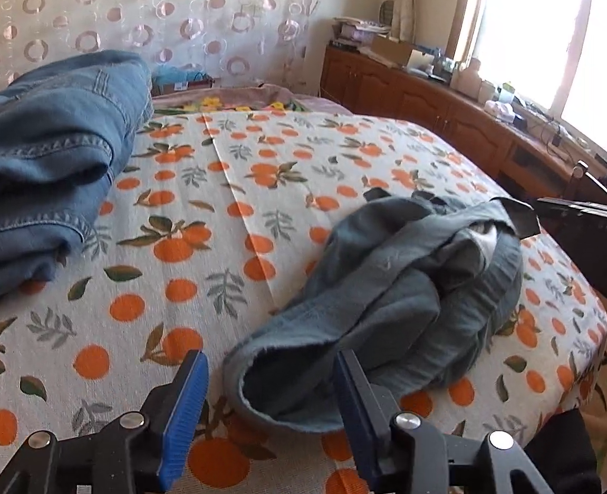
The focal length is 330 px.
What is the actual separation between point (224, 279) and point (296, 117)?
31.9 cm

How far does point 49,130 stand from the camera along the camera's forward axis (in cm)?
15.2

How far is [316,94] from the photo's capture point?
221.9 centimetres

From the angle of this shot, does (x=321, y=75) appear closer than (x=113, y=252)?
No

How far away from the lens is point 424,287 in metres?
0.161

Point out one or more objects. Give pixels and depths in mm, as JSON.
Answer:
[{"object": "crumpled grey-blue cloth pants", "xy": [389, 306], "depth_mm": 151}]

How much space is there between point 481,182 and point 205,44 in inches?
74.52

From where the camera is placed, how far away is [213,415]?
0.132 metres

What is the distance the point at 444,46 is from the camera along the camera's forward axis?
1643 mm

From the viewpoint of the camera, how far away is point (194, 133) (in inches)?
13.59

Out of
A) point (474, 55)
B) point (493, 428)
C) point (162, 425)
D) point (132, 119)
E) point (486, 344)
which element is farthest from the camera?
point (474, 55)

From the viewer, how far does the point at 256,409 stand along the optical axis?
5.11 inches

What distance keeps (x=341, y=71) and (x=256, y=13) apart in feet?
2.241

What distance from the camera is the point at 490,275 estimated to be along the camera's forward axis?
18.3cm

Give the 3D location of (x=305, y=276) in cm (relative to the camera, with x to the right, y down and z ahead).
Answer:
(0.1, 1.9, 21.0)

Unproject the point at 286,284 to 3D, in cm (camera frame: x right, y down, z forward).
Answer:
(-1.0, 2.3, 20.2)

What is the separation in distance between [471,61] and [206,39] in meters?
1.532
